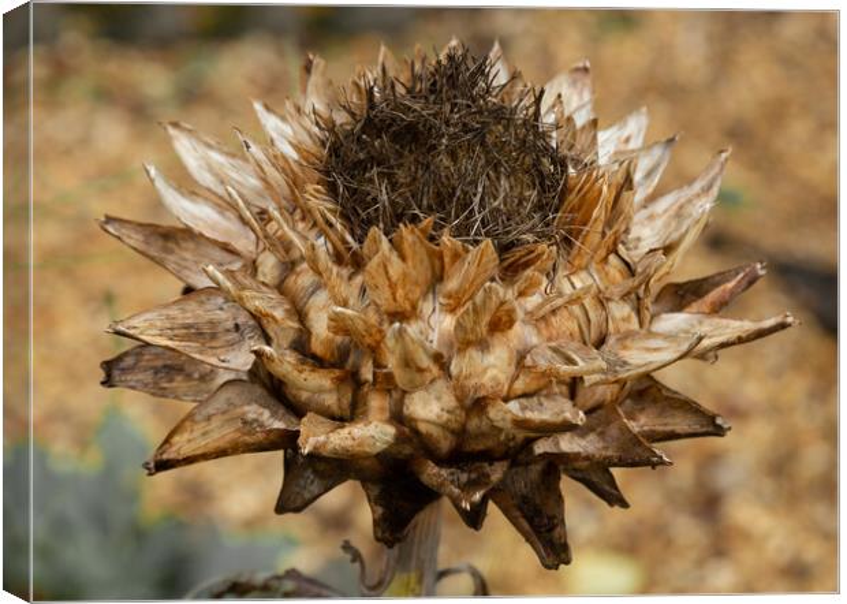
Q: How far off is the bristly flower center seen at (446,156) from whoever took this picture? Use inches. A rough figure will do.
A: 15 inches.
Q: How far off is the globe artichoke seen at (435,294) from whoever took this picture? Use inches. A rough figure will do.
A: 14 inches.
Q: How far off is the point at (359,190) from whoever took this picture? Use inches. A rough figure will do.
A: 15 inches.
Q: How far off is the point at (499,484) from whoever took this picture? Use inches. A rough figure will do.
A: 15 inches.
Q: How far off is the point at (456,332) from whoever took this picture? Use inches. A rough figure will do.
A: 14 inches.
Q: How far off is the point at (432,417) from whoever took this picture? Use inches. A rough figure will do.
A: 14 inches.
